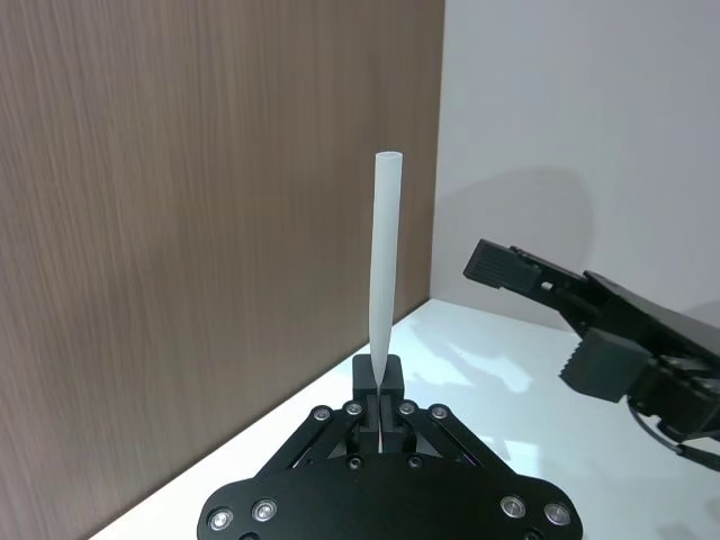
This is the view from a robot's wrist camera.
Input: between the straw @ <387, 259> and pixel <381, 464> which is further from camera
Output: the straw @ <387, 259>
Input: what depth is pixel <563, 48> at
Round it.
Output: 60 cm
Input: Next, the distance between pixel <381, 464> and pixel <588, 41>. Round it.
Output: 65 cm
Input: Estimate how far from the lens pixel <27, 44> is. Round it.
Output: 27 cm
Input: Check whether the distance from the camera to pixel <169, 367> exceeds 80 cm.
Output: no
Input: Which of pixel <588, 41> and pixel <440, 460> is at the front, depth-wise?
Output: pixel <440, 460>
